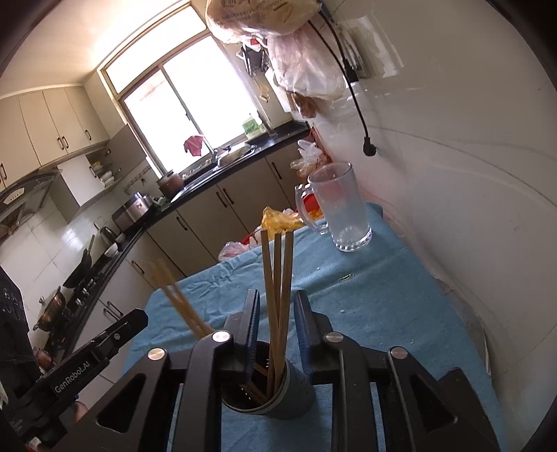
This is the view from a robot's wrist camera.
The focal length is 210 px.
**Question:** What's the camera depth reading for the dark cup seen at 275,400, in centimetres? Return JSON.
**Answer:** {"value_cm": 15}

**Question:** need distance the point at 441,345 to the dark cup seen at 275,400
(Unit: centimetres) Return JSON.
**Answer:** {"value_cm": 21}

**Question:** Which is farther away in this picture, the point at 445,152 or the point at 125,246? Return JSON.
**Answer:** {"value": "point at 125,246"}

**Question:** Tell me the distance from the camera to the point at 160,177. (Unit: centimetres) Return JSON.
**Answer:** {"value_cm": 181}

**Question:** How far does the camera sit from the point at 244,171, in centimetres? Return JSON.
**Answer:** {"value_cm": 133}

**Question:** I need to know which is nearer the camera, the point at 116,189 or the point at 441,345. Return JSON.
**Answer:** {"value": "point at 441,345"}

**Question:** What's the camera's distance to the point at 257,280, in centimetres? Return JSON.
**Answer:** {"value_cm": 44}

